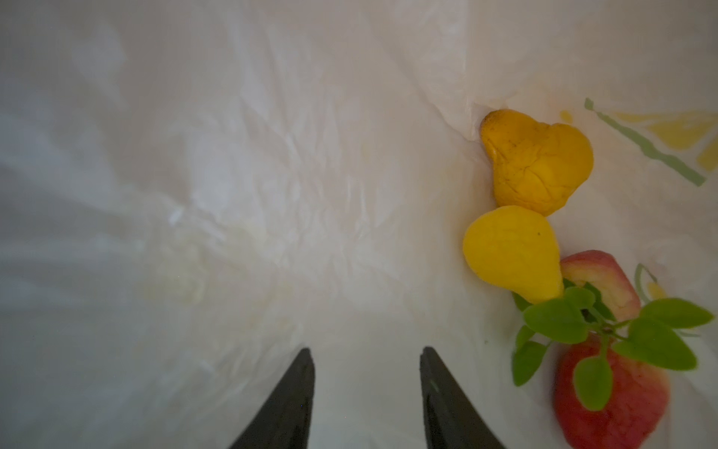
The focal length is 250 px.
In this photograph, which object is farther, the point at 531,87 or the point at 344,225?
the point at 531,87

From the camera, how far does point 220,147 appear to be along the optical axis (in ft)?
0.492

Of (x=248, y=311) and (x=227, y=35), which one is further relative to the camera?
(x=227, y=35)

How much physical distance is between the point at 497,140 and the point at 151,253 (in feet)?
0.793

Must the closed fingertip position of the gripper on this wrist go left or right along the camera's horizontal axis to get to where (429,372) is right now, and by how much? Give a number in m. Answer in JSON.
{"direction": "right", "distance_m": 0.021}

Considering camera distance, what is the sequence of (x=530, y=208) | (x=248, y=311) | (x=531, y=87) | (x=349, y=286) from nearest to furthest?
(x=248, y=311)
(x=349, y=286)
(x=530, y=208)
(x=531, y=87)

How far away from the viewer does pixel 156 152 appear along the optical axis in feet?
0.453

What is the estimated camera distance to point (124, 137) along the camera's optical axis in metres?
0.135

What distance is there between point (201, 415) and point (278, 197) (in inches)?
4.23

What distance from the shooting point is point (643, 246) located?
275mm

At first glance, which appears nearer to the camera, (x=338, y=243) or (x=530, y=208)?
(x=338, y=243)

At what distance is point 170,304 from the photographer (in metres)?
0.123

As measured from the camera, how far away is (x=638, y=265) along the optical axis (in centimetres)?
26.1

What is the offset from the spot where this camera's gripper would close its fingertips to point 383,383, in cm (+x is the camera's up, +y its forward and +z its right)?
(-4.1, 5.3, 1.1)

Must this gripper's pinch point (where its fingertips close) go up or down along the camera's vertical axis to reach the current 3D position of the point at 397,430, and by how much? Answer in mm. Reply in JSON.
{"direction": "down", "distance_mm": 63}

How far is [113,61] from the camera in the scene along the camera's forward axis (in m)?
0.142

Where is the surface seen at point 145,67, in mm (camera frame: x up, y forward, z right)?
(82, 147, -130)

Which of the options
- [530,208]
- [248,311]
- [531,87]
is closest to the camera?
[248,311]

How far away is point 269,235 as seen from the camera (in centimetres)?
14.7

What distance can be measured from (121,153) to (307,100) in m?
0.109

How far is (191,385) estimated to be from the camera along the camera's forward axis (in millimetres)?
118

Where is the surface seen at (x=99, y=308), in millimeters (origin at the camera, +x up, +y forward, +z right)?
(-38, 113, -121)

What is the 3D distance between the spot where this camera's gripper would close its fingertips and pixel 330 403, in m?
0.063

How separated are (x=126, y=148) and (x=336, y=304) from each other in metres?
0.139

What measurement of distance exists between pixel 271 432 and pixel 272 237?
0.332 feet

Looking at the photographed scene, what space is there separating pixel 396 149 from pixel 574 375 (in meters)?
0.190

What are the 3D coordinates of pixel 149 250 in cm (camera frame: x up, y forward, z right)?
(-1.5, 12.6, -10.9)
